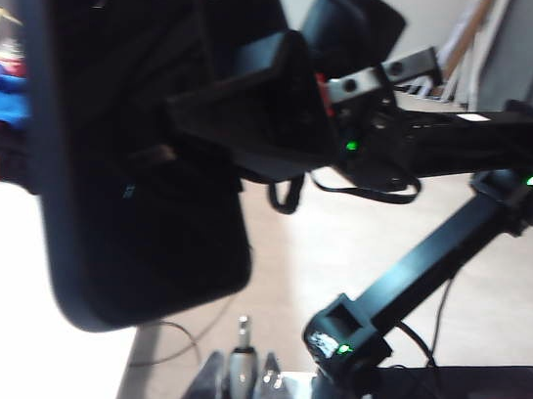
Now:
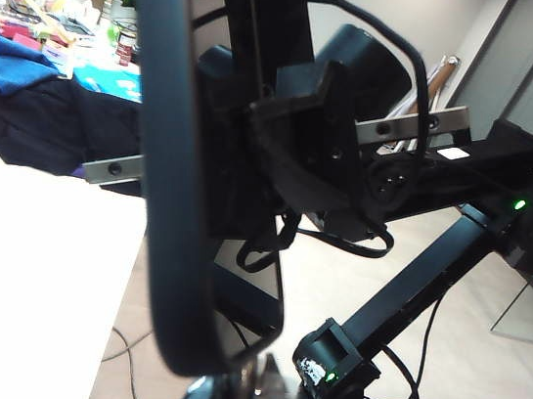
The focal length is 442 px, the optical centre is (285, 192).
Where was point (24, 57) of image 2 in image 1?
hidden
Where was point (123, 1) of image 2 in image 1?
hidden
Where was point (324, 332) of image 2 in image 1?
[336, 308]
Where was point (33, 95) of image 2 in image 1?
hidden
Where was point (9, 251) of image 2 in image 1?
[38, 276]
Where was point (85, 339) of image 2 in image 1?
[112, 347]
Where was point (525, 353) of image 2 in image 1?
out of view
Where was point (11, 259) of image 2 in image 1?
[40, 283]
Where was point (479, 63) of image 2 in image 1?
out of view
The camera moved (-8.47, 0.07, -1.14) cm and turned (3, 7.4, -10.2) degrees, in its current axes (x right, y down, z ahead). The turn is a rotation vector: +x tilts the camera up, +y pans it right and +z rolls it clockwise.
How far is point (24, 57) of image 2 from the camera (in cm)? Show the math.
In image 1: hidden, so can't triangulate
Depth ≈ 89.7 cm
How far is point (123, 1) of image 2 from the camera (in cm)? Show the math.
In image 1: hidden, so can't triangulate
Depth ≈ 167.0 cm
